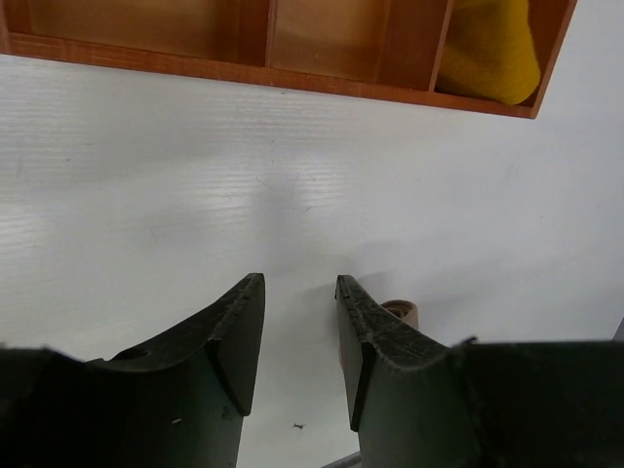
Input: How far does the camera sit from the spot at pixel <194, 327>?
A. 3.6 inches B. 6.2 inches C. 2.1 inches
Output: A. 3.6 inches
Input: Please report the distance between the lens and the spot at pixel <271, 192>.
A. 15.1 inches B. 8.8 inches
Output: B. 8.8 inches
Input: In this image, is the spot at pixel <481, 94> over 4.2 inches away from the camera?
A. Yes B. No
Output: A. Yes
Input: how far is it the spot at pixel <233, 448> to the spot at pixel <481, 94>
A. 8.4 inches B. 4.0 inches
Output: A. 8.4 inches
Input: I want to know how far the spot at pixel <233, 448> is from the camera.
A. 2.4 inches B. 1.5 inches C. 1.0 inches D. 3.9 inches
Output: D. 3.9 inches
